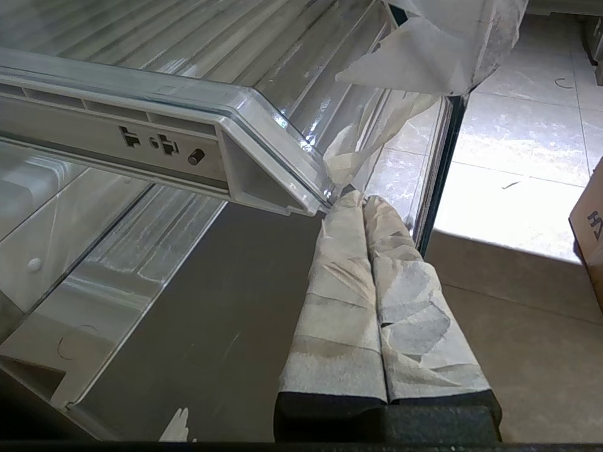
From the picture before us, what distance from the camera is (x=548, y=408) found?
3.118 ft

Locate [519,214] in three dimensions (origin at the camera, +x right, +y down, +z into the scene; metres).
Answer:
(0.768, -0.042, 1.407)

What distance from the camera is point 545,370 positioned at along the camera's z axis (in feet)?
3.35

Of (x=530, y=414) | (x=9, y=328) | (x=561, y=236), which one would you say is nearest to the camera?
(x=9, y=328)

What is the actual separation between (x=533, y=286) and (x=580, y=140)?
2.781 ft

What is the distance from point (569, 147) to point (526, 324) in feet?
3.00

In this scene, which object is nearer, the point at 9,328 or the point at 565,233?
the point at 9,328

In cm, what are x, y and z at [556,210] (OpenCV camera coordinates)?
(90.7, -5.5, 141.0)

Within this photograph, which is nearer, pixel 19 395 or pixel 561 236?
pixel 19 395

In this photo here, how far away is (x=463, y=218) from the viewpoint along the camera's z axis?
4.680 feet

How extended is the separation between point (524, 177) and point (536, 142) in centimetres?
25.6

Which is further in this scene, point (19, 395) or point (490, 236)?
point (490, 236)

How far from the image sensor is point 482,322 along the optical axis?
1126 millimetres

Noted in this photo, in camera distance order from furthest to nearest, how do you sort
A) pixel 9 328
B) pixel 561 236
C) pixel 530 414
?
pixel 561 236
pixel 530 414
pixel 9 328

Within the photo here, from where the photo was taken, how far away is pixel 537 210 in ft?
4.64

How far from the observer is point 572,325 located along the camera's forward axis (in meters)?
1.10

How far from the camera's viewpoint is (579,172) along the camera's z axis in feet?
5.01

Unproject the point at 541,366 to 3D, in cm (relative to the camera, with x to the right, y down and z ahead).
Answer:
(62.4, 36.7, 102.7)

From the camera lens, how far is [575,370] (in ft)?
3.33

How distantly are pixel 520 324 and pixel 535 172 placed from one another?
2.291 ft

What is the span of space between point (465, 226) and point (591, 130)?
85.9 cm

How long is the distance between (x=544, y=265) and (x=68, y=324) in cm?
134.5

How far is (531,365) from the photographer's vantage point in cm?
103.2
